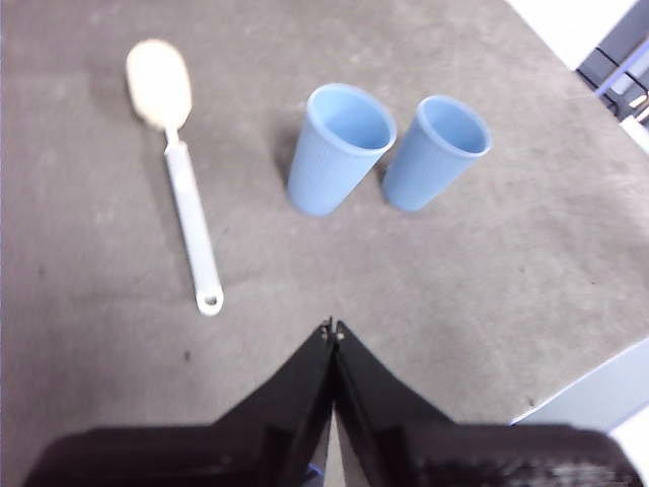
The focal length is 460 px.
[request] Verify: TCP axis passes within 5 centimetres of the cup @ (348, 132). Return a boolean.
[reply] True
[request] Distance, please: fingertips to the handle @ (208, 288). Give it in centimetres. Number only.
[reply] 26.0
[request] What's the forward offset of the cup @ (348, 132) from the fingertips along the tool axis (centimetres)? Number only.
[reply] 35.7
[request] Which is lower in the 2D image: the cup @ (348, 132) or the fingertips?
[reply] The fingertips
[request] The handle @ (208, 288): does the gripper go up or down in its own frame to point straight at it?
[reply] down
